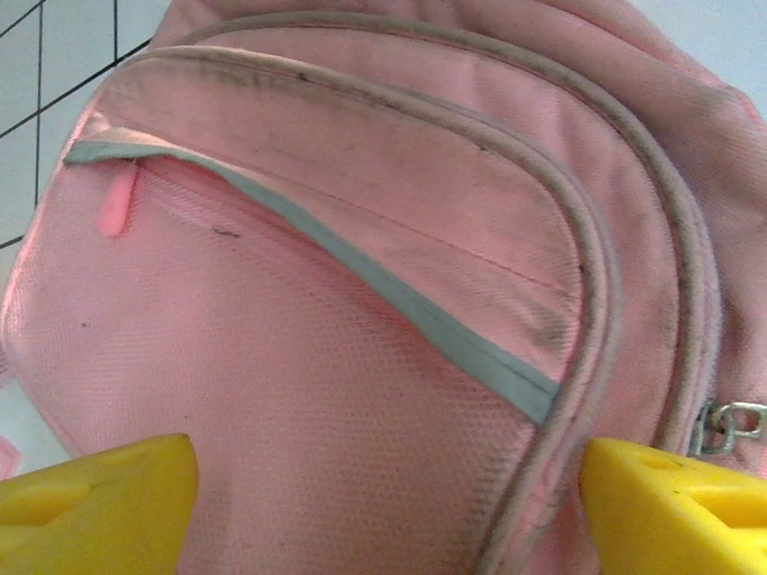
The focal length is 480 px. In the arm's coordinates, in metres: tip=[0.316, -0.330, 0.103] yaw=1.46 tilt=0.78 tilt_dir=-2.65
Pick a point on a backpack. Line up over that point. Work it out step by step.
Backpack: pixel (392, 250)
Going straight down, the gripper lands at: (416, 452)
Offset right in the picture ~ -0.005 m
Offset up in the picture ~ 0.046 m
Picture right, in the arm's axes = (cos(yaw), sin(yaw)) = (cos(1.46), sin(1.46)) = (0.111, 0.994)
Picture up, in the arm's axes = (-sin(yaw), cos(yaw)) = (-0.994, 0.111)
Move = offset right * picture right + offset up * picture up = -0.005 * (0.111, 0.994) + 0.046 * (-0.994, 0.111) = (-0.046, 0.000) m
Target = tip + move = (0.316, -0.330) + (-0.046, 0.000) = (0.270, -0.330) m
Distance to move = sqrt((-0.046)**2 + 0.000**2) = 0.046 m
Already lined up (within 0.02 m)? 0.046 >= 0.02, so no
